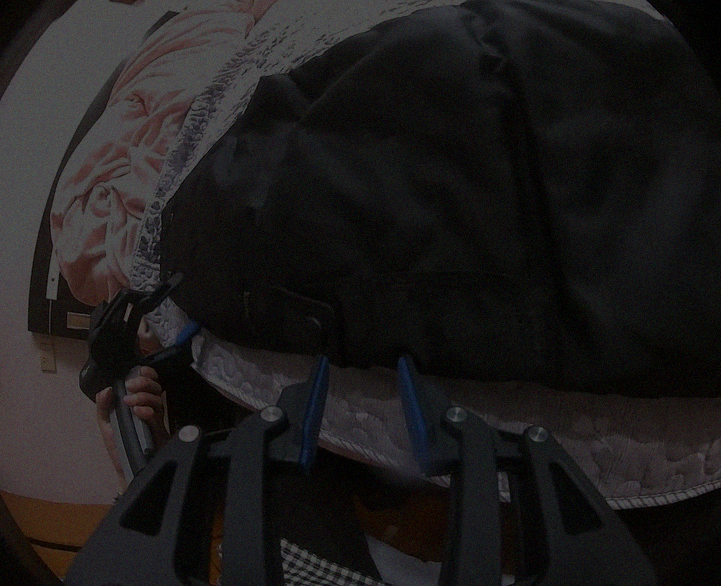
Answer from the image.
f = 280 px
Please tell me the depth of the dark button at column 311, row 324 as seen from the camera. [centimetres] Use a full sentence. The depth at the dark button at column 311, row 324 is 14.1 centimetres.
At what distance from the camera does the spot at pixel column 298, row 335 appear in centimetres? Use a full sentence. Seen from the camera, the spot at pixel column 298, row 335 lies at a depth of 15.4 centimetres.
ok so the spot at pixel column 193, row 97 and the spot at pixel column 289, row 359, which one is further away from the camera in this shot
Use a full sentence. In terms of distance to the camera, between the spot at pixel column 193, row 97 and the spot at pixel column 289, row 359 the larger belongs to the spot at pixel column 193, row 97.
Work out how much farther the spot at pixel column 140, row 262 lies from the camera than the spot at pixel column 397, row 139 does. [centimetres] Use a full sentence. Along the viewing axis, the spot at pixel column 140, row 262 lies beyond the spot at pixel column 397, row 139 by 27.3 centimetres.
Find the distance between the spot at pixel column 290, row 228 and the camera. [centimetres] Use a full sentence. The image puts the spot at pixel column 290, row 228 at a depth of 14.4 centimetres.
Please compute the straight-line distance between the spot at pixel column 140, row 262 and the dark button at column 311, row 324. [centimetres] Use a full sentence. The straight-line distance between the spot at pixel column 140, row 262 and the dark button at column 311, row 324 is 45.4 centimetres.
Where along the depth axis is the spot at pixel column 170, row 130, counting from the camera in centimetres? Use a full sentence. The distance between the camera and the spot at pixel column 170, row 130 comes out to 40.4 centimetres.
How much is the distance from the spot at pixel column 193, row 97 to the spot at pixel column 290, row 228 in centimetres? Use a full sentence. Between the spot at pixel column 193, row 97 and the spot at pixel column 290, row 228, the distance is 60.2 centimetres.
